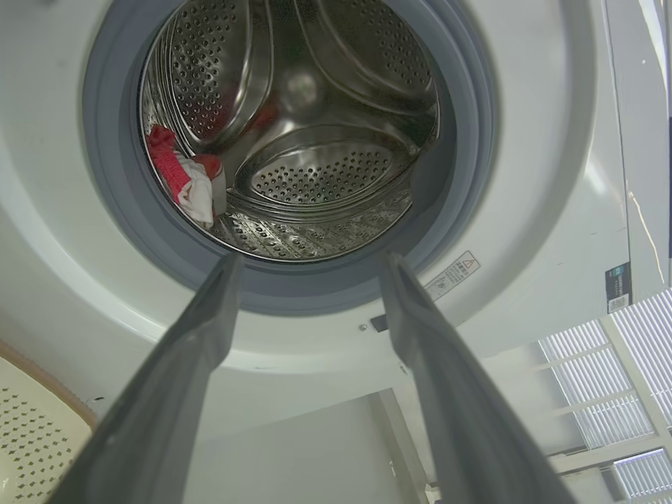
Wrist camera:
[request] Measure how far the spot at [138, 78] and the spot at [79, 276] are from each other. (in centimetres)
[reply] about 21 cm
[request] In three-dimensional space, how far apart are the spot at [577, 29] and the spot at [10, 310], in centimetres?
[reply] about 58 cm
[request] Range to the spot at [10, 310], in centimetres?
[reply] about 35 cm
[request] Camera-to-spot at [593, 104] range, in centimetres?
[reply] about 26 cm
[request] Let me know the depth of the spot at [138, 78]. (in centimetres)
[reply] about 29 cm
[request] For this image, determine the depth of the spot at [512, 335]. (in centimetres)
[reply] about 39 cm
